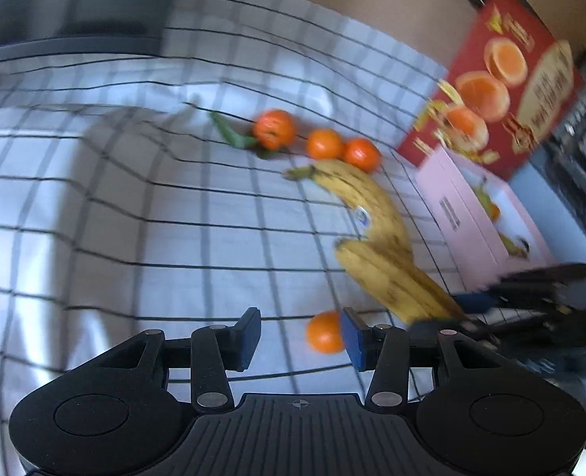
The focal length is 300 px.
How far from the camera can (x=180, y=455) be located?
0.137ft

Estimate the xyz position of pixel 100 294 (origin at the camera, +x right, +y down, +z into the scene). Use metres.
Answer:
(-0.118, 0.034, 0.152)

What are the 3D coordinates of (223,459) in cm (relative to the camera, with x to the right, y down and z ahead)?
(-1.3, 4.1, 4.2)

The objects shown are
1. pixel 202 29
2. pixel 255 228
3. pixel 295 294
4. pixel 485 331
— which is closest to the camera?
pixel 485 331

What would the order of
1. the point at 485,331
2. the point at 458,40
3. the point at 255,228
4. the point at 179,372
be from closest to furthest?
the point at 485,331 → the point at 179,372 → the point at 255,228 → the point at 458,40

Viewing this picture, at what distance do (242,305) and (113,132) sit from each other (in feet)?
0.565

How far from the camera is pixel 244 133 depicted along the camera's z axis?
0.993 ft

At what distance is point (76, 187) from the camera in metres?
0.159

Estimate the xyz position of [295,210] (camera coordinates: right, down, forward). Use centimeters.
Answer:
(0.2, -2.5, 26.9)

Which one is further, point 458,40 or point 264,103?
point 458,40

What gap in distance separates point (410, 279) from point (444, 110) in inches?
12.77

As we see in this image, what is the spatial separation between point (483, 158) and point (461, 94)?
11.5cm

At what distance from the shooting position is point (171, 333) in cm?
16.2

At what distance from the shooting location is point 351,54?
0.364m

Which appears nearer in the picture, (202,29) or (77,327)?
(77,327)

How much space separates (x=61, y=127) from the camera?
6.51 inches

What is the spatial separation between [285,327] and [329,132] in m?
0.226

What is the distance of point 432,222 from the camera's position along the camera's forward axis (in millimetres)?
349

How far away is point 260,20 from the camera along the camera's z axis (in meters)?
0.307

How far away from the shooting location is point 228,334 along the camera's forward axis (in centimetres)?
9.7

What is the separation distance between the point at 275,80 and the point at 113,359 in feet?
1.104

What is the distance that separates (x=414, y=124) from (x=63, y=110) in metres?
0.455

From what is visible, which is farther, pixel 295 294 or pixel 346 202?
pixel 346 202
